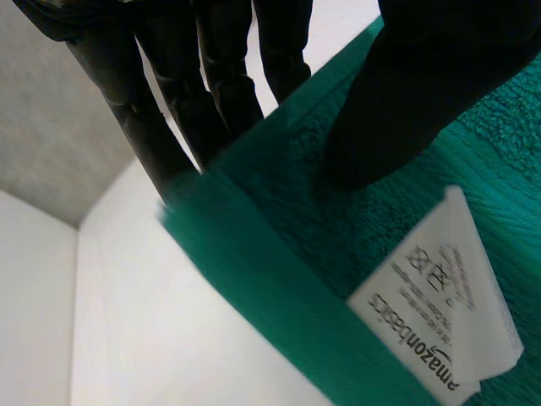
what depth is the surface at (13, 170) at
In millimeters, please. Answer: 610mm
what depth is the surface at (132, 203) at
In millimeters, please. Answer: 546mm
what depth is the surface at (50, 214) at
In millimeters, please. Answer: 664mm
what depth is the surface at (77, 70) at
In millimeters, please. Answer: 595mm
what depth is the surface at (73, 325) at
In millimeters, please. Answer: 440mm
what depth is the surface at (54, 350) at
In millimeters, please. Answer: 387mm
